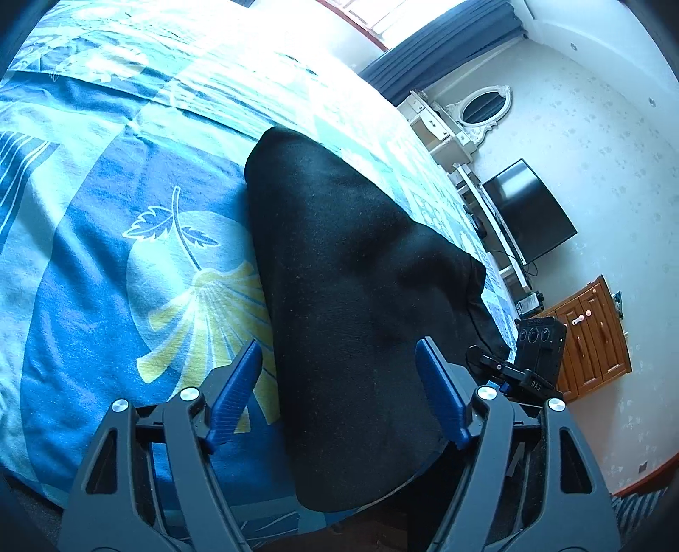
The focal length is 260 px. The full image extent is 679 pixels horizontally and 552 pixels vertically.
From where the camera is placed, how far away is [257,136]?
23.9cm

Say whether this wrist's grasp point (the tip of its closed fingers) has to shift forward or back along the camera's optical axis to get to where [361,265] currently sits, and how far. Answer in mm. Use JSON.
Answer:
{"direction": "forward", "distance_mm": 45}

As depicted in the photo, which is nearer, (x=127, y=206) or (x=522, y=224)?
(x=127, y=206)

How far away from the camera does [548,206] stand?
1471mm

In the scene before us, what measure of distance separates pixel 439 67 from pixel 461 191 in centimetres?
185.7

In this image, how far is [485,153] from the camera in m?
2.228

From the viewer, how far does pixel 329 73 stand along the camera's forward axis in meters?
0.713

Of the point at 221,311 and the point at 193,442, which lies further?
the point at 221,311

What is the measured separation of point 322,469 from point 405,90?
138.39 inches

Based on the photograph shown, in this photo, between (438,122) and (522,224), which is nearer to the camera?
(522,224)

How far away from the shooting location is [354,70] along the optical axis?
2405mm

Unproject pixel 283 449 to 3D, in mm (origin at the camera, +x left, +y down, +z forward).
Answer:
(29, 92, 113)

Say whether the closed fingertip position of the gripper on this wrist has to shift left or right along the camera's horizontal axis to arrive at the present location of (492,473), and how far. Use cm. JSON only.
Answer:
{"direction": "right", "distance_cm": 3.7}

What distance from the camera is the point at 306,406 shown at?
113mm

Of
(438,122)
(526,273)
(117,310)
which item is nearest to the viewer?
(117,310)

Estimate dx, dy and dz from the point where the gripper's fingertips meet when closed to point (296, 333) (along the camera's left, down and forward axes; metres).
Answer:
(0.021, -0.005, -0.002)

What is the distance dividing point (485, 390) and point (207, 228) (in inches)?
6.67

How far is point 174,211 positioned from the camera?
5.43 inches

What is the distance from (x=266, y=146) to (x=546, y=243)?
6.613 ft

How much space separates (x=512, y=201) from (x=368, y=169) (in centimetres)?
194.3

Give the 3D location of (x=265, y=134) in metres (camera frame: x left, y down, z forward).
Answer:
(0.059, -0.113, 0.183)

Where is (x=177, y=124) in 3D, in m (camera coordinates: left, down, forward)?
(0.140, -0.131, 0.169)

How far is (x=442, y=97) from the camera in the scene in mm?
2756

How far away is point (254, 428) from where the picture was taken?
0.361 feet

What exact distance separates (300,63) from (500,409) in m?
0.816

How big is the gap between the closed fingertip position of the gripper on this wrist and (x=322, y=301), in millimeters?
24

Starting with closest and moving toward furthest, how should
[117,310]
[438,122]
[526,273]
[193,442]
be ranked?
1. [193,442]
2. [117,310]
3. [526,273]
4. [438,122]
